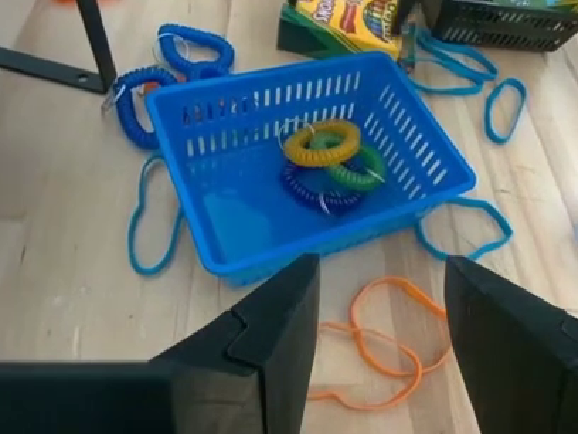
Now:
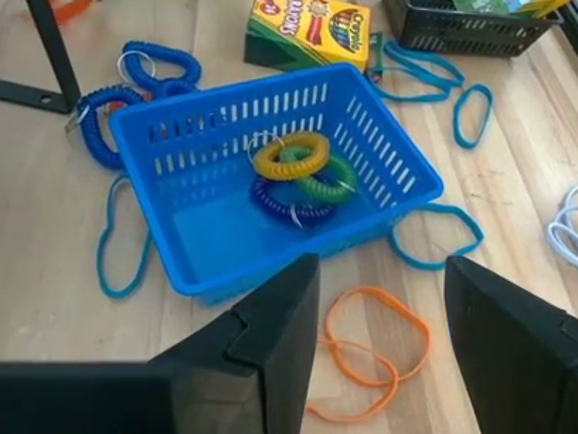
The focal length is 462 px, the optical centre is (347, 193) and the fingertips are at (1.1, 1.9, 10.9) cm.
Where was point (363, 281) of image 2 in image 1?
[389, 271]
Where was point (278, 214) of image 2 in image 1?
[307, 201]
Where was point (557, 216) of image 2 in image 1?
out of view
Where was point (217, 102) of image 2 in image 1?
[250, 87]
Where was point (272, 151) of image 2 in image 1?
[303, 137]
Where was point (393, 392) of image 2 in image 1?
[417, 383]
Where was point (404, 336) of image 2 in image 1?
[429, 328]
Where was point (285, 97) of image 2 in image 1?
[318, 84]
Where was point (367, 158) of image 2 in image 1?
[397, 148]
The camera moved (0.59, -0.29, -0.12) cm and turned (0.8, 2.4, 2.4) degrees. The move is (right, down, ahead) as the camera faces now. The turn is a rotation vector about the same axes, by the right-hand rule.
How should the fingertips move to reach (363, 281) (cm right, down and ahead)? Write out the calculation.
Same point in image 1: (389, 271)
Lens distortion: small
Without the rotation = (389, 271) rotated by (-0.8, -2.4, -2.4) degrees = (373, 276)
Shift in x = 373 - 363 = 10 px
Pixels from centre = 373 - 347 = 26 px
Depth = (focal length * move right - pixels from centre * move ahead) / shift = (462 * 0.59 - 26 * (-0.12)) / 10 = (272.58 - (-3.12)) / 10 = 275.7 / 10 = 27.6 cm
Right of the camera = (x - centre x) * depth / focal length = (363 - 347) * 27.6 / 462 = 1.0 cm
Down from the camera = (y - centre y) * depth / focal length = (281 - 193) * 27.6 / 462 = 5.3 cm
From the fingertips = (right, down, depth) - fingertips = (1.0, 5.3, 27.6) - (1.1, 1.9, 10.9) = (-0.1, 3.4, 16.7) cm
Would the fingertips close on that exact spot? no
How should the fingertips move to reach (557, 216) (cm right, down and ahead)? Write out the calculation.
Same point in image 1: out of view, so can't triangulate
Depth ~ 33.5 cm
Right of the camera ~ 15.4 cm
Down from the camera ~ 1.7 cm
From the fingertips = (right, down, depth) - fingertips = (15.4, 1.7, 33.5) - (1.1, 1.9, 10.9) = (14.3, -0.2, 22.6) cm
Would the fingertips close on that exact spot? no
